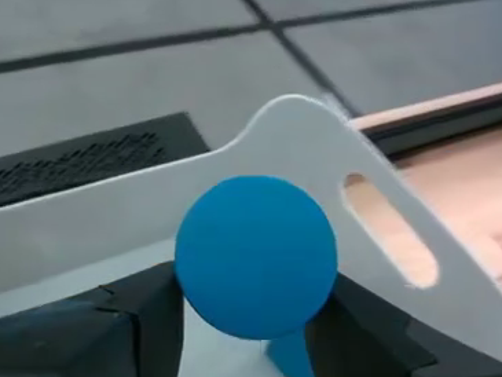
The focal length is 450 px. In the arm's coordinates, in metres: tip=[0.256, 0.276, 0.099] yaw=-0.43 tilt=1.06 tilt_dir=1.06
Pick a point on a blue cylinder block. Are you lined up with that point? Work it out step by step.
Blue cylinder block: at (257, 252)
Where the gripper would land, going straight down: (241, 284)
Gap right in the image ≈ -0.003 m
Gap up in the image ≈ -0.009 m, after correcting for the viewing angle (in raw pixels, the point is above the landing spot)
Image right, in the arm's axes = (cos(yaw), sin(yaw)) = (cos(-0.43), sin(-0.43)) = (0.909, -0.417)
Image up, in the arm's axes = (-sin(yaw), cos(yaw)) = (0.417, 0.909)
Move = gap right × image right + gap up × image up = -0.003 × (0.909, -0.417) + (-0.009) × (0.417, 0.909) = (-0.006, -0.007) m
New position = tip + move = (0.256, 0.276) + (-0.006, -0.007) = (0.250, 0.269) m
Length of the move = √((-0.006)² + (-0.007)²) = 0.009 m
Lined up (within 0.02 m)? 0.009 < 0.02, so yes
